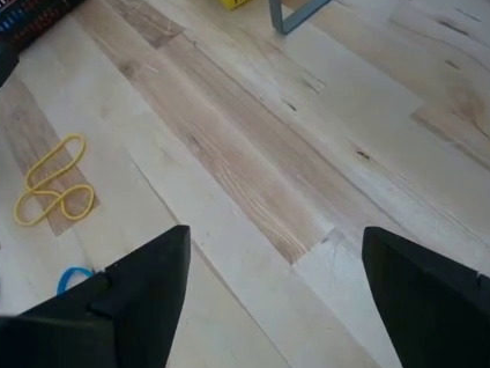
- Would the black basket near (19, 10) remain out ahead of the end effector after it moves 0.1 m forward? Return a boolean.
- True
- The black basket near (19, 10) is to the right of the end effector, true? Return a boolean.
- False
